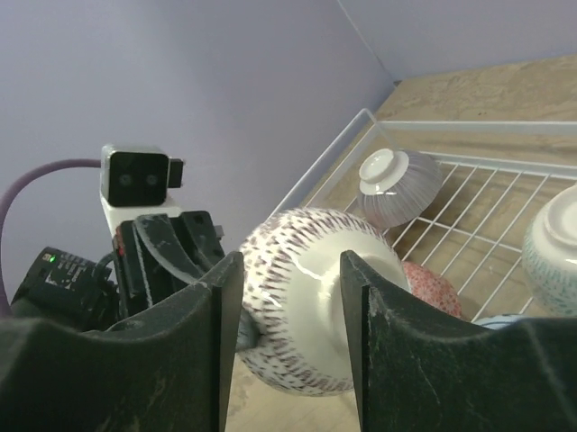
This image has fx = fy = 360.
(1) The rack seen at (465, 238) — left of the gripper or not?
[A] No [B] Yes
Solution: [A]
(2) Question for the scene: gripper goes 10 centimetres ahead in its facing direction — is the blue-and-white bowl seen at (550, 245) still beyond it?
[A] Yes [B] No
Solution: [B]
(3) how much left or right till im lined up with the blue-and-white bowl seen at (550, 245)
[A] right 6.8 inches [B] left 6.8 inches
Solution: [A]
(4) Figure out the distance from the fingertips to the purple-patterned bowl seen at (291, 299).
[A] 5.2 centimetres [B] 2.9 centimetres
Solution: [B]
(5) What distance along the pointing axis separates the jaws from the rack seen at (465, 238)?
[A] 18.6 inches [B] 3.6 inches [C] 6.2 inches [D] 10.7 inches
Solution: [C]
